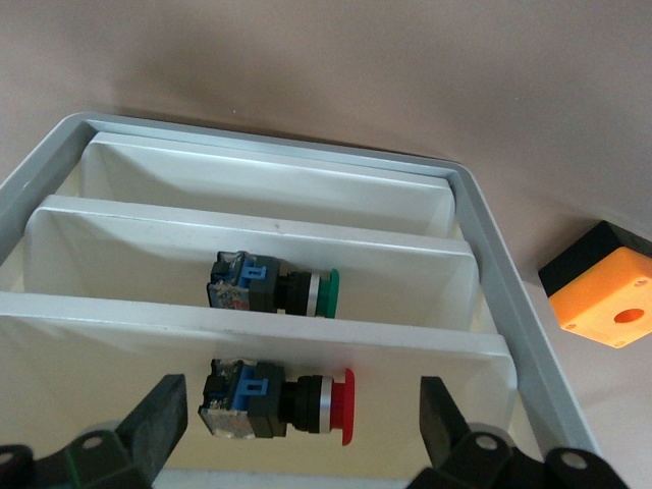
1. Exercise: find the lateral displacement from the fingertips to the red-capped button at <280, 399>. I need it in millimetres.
The lateral move that lines the hand up with the red-capped button at <280, 399> is 14 millimetres left.
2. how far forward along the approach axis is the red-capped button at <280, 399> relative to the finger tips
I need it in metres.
The approach depth from the fingertips to the red-capped button at <280, 399> is about 0.035 metres.
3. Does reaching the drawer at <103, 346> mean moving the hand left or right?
Relative to the gripper, the drawer at <103, 346> is on the left.
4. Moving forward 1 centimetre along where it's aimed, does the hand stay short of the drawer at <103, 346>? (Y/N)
Y.
